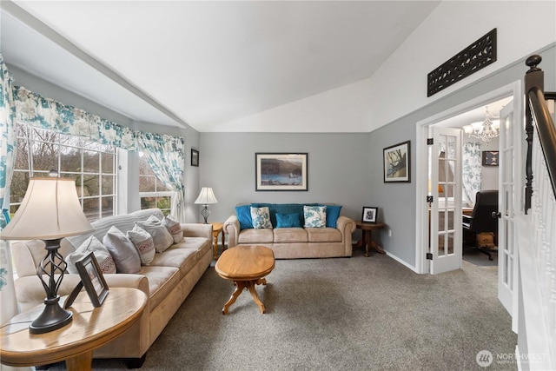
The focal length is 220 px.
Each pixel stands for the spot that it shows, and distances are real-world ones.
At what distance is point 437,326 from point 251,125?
3.95m

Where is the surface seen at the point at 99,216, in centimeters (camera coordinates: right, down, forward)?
(-223, 39, 271)

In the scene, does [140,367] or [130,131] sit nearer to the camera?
[140,367]

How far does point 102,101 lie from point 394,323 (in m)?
3.76

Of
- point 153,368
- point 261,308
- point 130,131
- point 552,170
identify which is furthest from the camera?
point 130,131

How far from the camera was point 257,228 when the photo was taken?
381 cm

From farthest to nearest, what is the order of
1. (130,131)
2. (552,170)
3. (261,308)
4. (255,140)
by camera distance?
(255,140), (130,131), (261,308), (552,170)

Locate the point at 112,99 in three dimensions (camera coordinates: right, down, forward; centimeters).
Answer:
(-186, -97, 243)

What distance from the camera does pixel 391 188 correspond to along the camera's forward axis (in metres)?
3.57

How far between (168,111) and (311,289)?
3069 millimetres

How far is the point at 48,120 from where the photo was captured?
190 cm

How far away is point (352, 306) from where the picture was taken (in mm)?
2152

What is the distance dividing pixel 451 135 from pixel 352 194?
1.86 m

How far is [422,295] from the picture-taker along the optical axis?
7.71 ft

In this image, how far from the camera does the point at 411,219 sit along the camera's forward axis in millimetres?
3072

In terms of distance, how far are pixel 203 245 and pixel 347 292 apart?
6.03ft

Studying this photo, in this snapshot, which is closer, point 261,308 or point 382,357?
point 382,357

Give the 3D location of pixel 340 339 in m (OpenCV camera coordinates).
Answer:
(0.49, 1.21, 1.71)

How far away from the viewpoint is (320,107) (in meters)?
4.34

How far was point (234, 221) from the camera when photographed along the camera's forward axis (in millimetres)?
3596

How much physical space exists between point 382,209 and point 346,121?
6.07 feet

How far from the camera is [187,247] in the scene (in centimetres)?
264

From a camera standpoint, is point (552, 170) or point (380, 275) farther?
point (380, 275)
